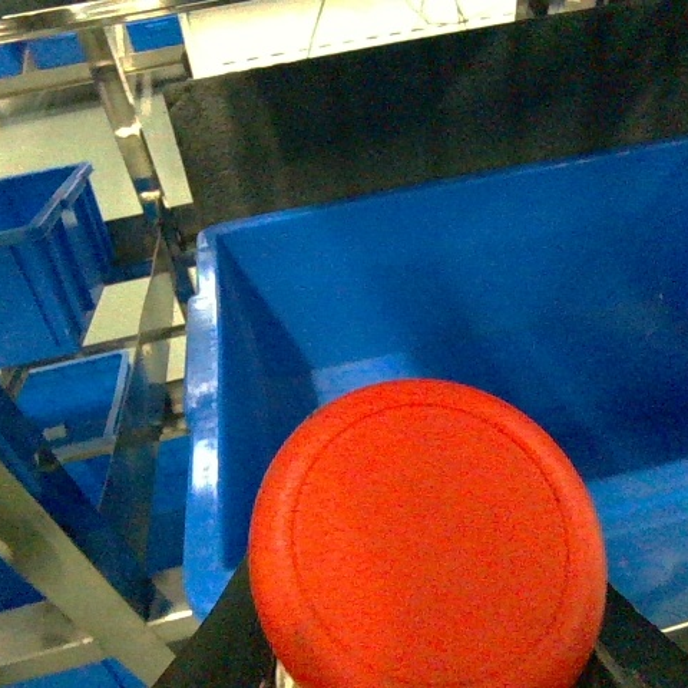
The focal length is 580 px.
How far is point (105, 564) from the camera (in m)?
0.350
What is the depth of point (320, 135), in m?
0.468
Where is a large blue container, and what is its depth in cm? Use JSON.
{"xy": [205, 432], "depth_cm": 29.1}
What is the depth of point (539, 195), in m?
0.511
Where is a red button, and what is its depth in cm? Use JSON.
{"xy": [429, 526], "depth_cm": 6.5}
